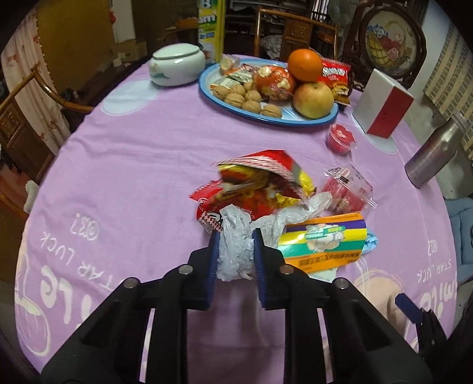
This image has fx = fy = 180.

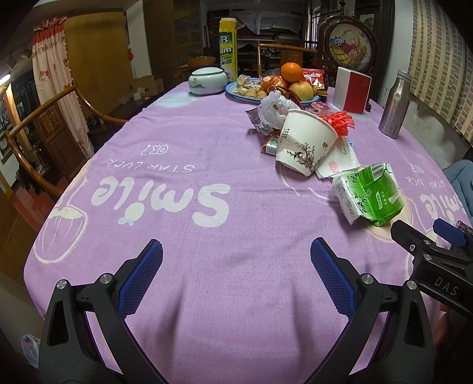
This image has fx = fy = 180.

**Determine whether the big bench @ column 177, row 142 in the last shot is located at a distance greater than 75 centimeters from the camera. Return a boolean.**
False

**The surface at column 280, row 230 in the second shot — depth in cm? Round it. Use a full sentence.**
The distance between the lens and the surface at column 280, row 230 in the second shot is 20 centimeters.

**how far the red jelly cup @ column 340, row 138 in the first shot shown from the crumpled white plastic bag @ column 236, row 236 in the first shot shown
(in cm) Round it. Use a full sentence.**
The real-world distance between the red jelly cup @ column 340, row 138 in the first shot shown and the crumpled white plastic bag @ column 236, row 236 in the first shot shown is approximately 25 centimeters.

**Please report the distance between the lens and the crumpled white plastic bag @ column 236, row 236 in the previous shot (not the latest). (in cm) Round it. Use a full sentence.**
The camera sees the crumpled white plastic bag @ column 236, row 236 in the previous shot (not the latest) at a depth of 12 centimeters.

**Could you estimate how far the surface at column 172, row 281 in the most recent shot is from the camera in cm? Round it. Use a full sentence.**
The surface at column 172, row 281 in the most recent shot sits 16 centimeters from the camera.

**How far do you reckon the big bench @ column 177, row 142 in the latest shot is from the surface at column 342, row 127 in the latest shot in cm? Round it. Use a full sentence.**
The 3D distance between the big bench @ column 177, row 142 in the latest shot and the surface at column 342, row 127 in the latest shot comes to 30 centimeters.

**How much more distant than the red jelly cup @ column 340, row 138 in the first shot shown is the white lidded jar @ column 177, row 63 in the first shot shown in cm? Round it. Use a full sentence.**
Behind the red jelly cup @ column 340, row 138 in the first shot shown, at a greater camera distance, sits the white lidded jar @ column 177, row 63 in the first shot shown, by 4 centimeters.

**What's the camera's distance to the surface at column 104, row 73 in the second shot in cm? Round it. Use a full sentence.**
Seen from the camera, the surface at column 104, row 73 in the second shot lies at a depth of 132 centimeters.

